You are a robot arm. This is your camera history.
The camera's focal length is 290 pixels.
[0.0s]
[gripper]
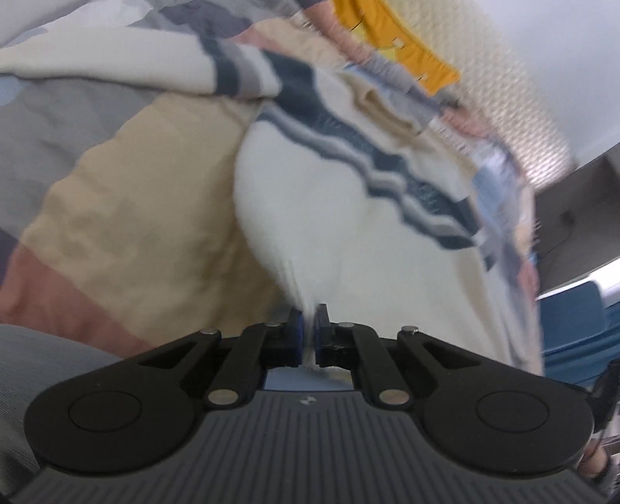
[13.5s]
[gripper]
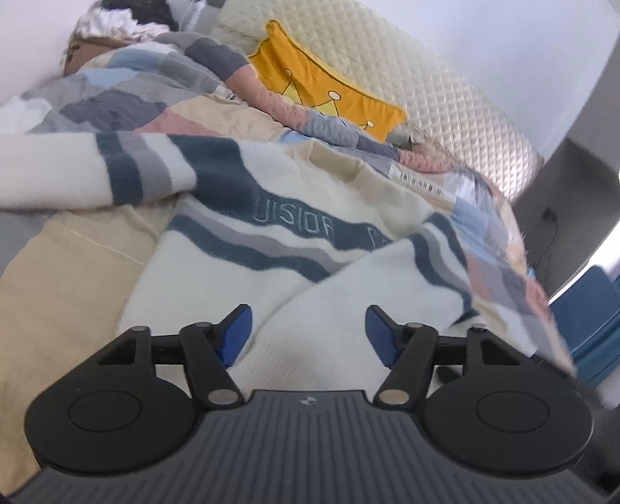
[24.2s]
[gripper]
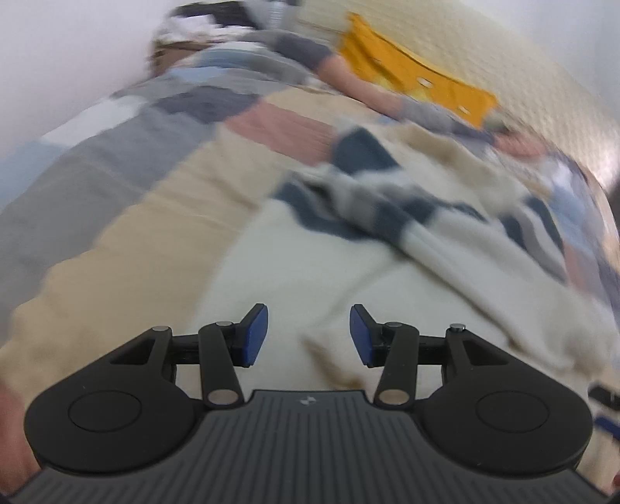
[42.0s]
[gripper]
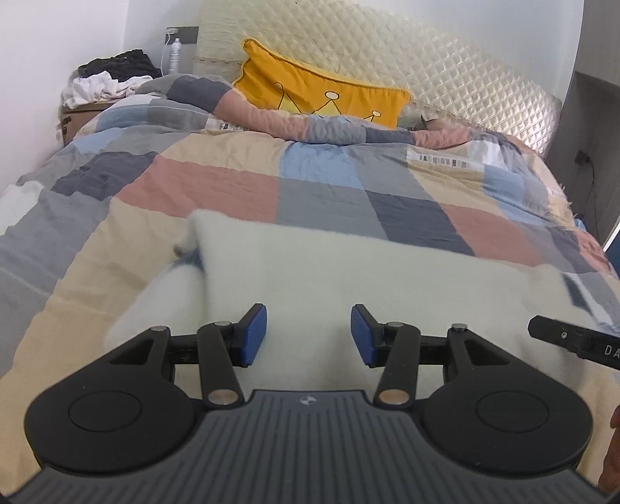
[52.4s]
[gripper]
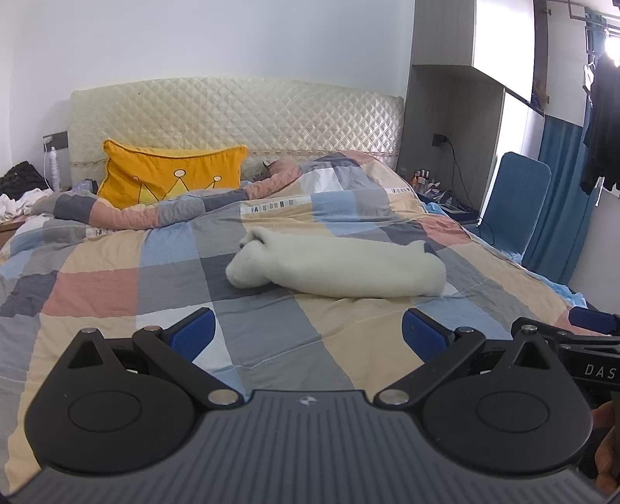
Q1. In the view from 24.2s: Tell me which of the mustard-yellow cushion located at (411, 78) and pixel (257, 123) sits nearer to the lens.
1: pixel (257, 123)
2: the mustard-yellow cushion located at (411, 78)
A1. 1

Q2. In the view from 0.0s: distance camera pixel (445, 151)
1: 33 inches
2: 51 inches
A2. 1

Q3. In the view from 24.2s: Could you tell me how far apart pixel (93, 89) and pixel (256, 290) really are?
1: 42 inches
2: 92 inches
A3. 1

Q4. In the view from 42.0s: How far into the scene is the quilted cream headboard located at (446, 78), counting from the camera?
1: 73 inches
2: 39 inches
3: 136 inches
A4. 2

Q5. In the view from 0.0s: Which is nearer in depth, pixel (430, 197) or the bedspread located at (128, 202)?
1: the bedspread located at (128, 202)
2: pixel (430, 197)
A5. 1

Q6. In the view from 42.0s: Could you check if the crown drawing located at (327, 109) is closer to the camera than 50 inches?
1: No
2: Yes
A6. 2

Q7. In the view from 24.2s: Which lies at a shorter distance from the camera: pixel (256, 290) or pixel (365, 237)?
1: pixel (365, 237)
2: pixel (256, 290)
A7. 2

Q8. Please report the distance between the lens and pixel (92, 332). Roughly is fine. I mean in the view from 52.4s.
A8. 3 inches.

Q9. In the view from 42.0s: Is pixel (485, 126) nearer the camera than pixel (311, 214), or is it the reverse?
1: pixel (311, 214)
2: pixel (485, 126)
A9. 1

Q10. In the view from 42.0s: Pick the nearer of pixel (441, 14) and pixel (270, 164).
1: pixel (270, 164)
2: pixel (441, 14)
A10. 1

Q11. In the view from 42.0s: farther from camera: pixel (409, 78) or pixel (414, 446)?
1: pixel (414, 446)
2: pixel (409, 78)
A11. 2

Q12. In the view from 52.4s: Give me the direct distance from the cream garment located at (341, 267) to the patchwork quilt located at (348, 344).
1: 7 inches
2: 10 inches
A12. 1

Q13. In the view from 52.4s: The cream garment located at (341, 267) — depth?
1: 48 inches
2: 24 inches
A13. 2

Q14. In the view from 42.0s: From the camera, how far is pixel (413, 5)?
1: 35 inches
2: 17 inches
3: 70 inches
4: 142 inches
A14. 1

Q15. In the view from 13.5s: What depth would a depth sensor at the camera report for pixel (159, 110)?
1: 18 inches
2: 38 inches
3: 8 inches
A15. 1

